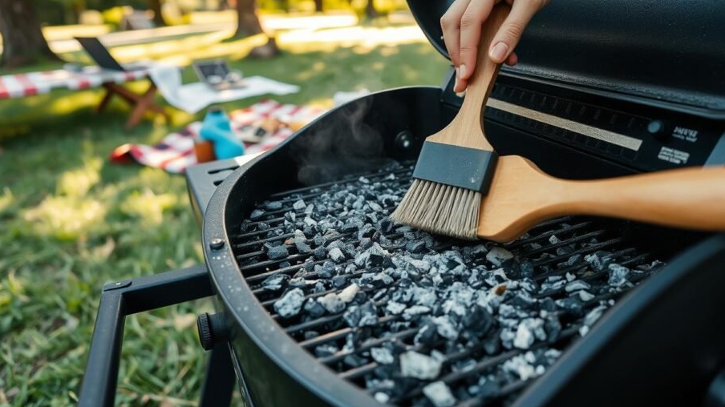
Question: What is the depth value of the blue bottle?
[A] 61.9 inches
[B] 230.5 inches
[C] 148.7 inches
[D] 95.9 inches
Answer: D

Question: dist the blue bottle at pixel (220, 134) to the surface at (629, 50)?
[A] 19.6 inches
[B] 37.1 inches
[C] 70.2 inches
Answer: C

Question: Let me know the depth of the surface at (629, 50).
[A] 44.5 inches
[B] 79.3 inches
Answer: A

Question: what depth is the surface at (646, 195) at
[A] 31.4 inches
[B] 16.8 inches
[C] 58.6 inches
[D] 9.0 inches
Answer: A

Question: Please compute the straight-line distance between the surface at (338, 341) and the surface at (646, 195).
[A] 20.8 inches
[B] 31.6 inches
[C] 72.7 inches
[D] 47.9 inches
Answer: A

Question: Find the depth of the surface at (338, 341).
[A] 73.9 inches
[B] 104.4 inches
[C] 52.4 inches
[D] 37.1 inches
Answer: D

